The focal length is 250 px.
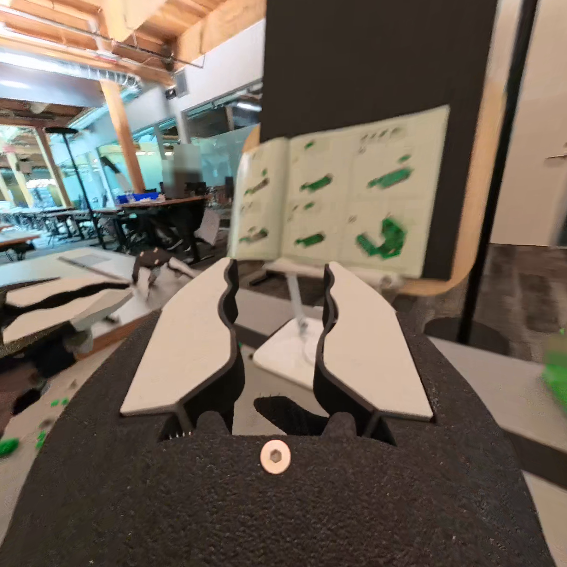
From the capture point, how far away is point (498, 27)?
7.843ft

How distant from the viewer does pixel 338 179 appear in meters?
0.330

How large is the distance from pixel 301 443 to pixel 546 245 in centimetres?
392.6

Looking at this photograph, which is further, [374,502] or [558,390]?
[558,390]

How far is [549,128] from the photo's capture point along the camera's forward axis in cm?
244.1

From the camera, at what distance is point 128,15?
3.271 meters

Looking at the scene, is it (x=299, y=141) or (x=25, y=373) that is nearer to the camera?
(x=25, y=373)

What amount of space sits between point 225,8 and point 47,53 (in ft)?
8.285

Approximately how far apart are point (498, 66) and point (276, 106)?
3.517 meters

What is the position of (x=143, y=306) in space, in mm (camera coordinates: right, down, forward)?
(-340, 53, 610)

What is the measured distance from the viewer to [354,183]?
31.8cm

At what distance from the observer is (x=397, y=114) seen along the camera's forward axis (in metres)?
0.286

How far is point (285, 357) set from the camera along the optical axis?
43.3 centimetres

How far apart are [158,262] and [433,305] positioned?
1857mm

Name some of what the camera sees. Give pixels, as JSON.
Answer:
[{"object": "loose green bricks", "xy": [0, 447]}]

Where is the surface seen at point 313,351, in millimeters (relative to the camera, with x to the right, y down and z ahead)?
(51, 114, 432)

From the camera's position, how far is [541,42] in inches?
89.85
